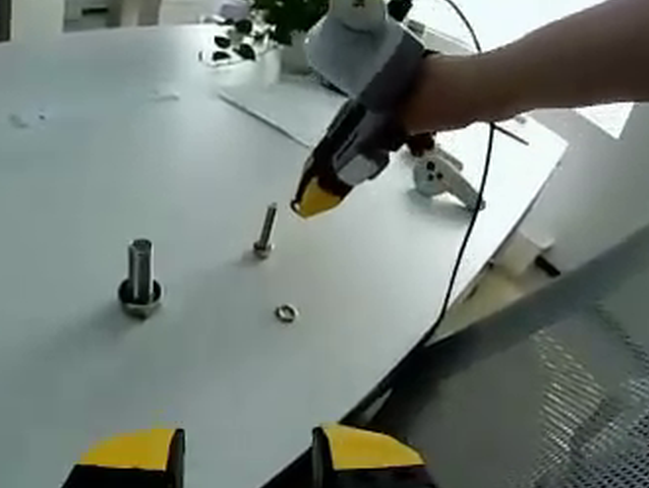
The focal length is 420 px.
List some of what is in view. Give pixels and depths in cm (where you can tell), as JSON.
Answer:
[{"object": "small threaded stud", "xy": [264, 233], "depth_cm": 41.0}, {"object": "mesh chair", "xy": [608, 457]}]

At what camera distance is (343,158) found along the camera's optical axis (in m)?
0.32

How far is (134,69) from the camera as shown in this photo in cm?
77.0

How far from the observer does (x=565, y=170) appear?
7.181ft

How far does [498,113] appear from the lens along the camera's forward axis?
27.6 centimetres

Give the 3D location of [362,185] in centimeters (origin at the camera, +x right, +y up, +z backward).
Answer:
(5.9, 8.6, -62.1)

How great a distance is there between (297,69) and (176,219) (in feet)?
2.50

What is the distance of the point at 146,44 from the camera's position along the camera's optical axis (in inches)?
37.53

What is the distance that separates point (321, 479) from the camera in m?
0.09

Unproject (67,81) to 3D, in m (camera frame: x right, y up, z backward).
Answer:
(-0.483, 0.323, -0.651)

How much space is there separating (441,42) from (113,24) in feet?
10.80

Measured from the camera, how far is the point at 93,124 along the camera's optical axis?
539mm

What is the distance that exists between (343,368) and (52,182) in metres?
0.39

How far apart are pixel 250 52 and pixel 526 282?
200.4cm

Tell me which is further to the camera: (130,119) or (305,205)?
(130,119)

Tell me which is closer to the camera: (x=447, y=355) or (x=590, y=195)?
(x=447, y=355)

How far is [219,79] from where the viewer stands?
0.83 meters

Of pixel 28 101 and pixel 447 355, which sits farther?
pixel 28 101
